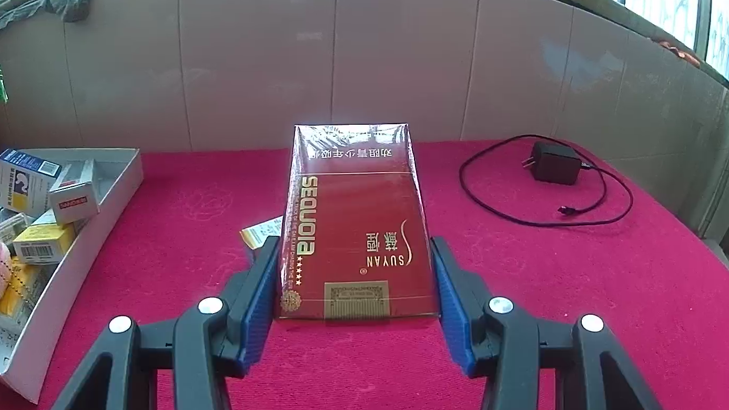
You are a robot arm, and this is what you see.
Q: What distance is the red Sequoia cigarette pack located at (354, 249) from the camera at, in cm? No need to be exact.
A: 10 cm
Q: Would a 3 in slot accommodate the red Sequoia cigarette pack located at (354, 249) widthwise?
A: yep
